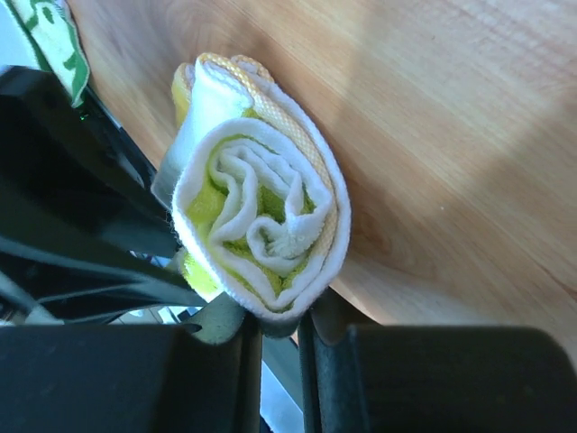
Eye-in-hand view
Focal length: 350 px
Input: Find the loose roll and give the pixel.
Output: (261, 216)
